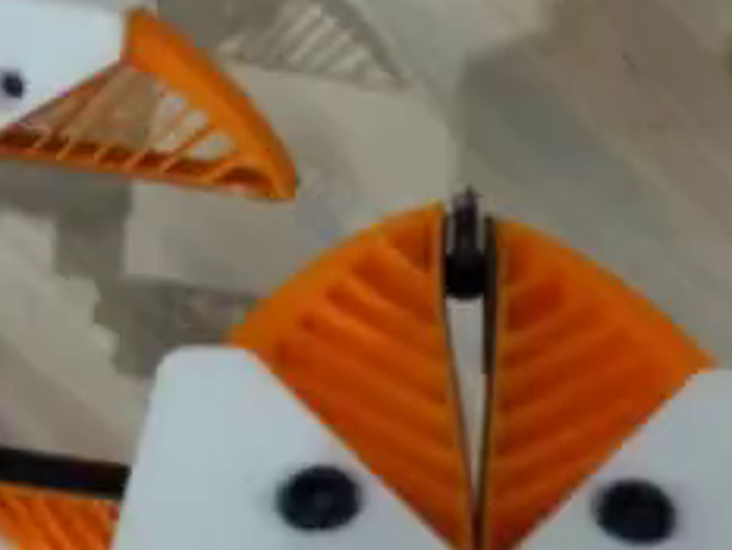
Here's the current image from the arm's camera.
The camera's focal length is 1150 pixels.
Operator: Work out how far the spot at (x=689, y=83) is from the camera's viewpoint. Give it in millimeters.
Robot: It's roughly 427 millimeters from the lens.
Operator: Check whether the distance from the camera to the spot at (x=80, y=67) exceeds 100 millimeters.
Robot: Yes
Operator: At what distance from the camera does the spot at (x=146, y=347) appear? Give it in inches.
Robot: It's about 19.6 inches away.
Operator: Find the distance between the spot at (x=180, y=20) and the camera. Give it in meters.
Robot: It's 0.445 meters away.
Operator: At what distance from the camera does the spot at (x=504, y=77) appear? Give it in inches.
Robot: Around 17.1 inches.
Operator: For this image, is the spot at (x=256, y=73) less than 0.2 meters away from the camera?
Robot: No
